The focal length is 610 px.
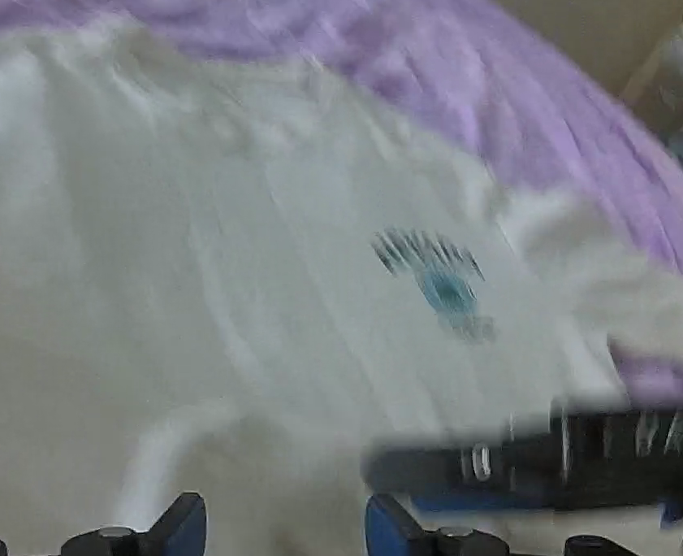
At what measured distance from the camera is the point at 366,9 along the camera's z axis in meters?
0.775

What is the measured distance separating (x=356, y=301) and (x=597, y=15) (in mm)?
2600

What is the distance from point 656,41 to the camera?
2549 millimetres

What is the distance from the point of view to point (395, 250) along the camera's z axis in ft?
1.272

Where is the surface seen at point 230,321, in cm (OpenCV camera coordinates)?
(-5.2, 2.0, 27.8)

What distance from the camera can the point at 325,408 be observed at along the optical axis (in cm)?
26.8

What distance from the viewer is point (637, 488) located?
5.28 inches

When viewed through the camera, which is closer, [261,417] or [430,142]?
[261,417]

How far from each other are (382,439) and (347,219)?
0.528 ft

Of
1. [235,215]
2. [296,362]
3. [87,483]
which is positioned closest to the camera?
[87,483]

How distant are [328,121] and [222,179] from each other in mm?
134

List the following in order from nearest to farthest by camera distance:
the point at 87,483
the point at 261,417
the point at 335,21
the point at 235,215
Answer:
the point at 87,483 → the point at 261,417 → the point at 235,215 → the point at 335,21

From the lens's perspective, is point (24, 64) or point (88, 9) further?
point (88, 9)

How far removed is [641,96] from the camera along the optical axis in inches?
107.42

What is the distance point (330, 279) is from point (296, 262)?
2.2cm

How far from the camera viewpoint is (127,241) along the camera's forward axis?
27.3cm

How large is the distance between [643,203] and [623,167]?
0.082m

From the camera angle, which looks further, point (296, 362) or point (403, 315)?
point (403, 315)

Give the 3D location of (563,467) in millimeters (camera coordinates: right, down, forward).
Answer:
(56, 45, 137)

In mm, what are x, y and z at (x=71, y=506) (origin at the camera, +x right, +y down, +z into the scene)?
(-87, 72, 172)

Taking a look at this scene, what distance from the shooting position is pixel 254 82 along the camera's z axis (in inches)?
17.65

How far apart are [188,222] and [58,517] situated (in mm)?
176

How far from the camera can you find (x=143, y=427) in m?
0.210
